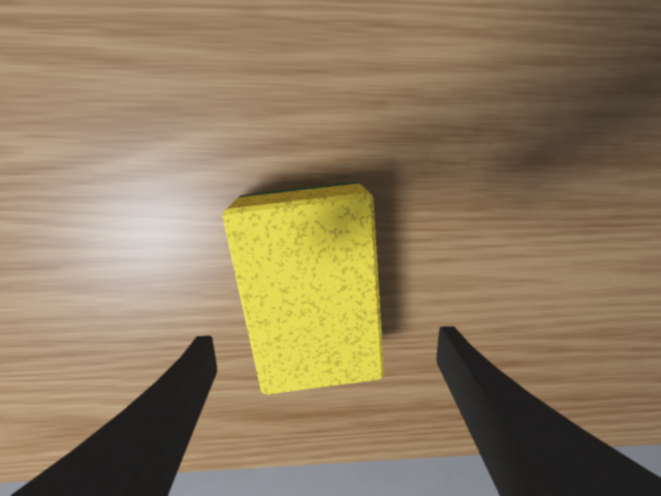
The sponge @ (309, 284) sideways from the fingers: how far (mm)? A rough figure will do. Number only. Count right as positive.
-8

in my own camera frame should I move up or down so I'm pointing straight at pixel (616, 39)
up

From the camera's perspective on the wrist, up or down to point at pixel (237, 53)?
up

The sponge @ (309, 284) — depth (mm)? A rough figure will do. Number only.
164

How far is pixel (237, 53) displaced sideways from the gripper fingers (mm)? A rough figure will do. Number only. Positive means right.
-41

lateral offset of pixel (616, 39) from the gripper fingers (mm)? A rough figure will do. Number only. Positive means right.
+151

